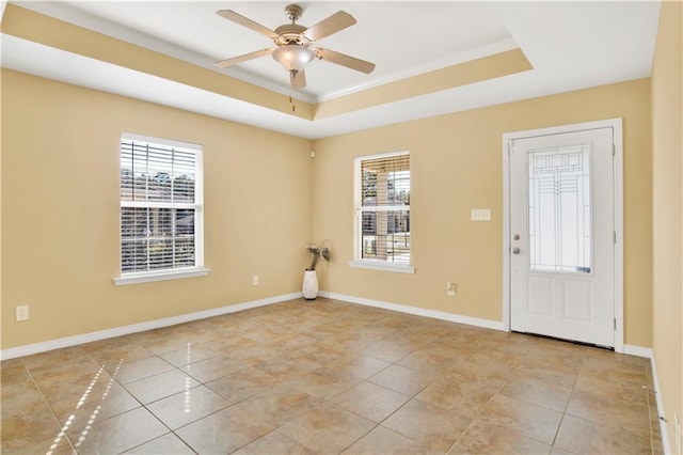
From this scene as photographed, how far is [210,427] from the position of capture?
2.17 metres

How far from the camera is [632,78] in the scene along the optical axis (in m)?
3.36

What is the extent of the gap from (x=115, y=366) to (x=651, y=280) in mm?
4668

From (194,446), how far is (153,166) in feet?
10.5

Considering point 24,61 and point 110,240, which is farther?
point 110,240

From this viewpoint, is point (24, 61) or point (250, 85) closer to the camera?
point (24, 61)

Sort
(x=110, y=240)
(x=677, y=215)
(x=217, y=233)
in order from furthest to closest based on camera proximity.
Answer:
(x=217, y=233)
(x=110, y=240)
(x=677, y=215)

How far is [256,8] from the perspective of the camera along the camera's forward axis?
282 centimetres

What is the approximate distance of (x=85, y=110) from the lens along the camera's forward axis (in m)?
3.63

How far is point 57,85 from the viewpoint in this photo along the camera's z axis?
3.46 m

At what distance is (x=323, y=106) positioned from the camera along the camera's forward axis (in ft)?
15.7

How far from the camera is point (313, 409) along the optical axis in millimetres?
2379

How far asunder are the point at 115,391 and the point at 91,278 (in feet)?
5.11

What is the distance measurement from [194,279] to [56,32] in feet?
8.97

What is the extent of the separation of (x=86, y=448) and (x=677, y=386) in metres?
2.88

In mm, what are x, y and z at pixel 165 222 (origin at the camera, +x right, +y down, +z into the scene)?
(-2054, -56, 4316)

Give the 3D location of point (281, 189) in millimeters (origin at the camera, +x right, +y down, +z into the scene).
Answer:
(-905, -569, 5539)

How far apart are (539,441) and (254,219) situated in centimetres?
411

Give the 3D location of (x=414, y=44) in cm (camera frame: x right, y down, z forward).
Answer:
(67, -167, 337)

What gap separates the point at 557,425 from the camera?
220cm

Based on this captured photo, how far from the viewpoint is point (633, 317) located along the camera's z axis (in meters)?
3.36

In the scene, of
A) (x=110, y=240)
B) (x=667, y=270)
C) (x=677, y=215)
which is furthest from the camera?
(x=110, y=240)

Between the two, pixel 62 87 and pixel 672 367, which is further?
pixel 62 87
